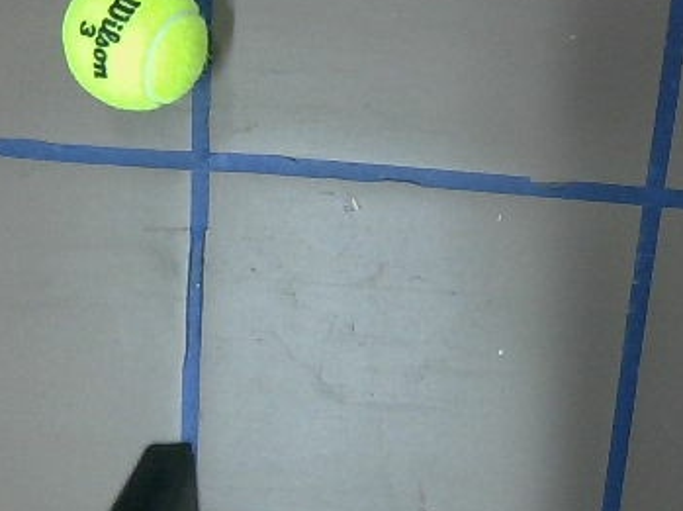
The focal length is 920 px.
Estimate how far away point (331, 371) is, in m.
0.50
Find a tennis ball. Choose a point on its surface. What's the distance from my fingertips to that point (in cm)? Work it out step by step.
Where the fingertips would meet: pixel (471, 456), depth ~ 15.9 cm
Tennis ball: pixel (136, 30), depth ~ 41.3 cm
Ahead = object depth - fingertip depth = 41.3 - 15.9 = 25.4 cm
Right of the fingertips ~ -13.3 cm
Down from the fingertips ~ -13.0 cm
Straight-line distance = sqrt(ahead**2 + right**2 + down**2) = sqrt(25.4**2 + (-13.3)**2 + (-13.0)**2) = 31.5 cm
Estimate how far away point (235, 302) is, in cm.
49.8
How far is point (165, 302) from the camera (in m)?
0.50
